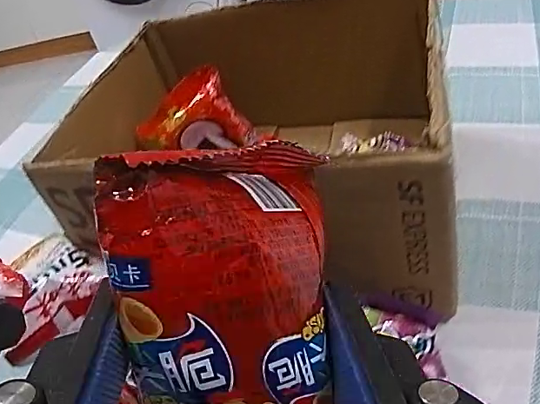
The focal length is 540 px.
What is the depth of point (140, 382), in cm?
11.2
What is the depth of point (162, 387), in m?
0.110
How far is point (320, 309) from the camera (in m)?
0.108
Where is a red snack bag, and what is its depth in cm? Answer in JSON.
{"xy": [210, 243], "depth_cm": 10.5}
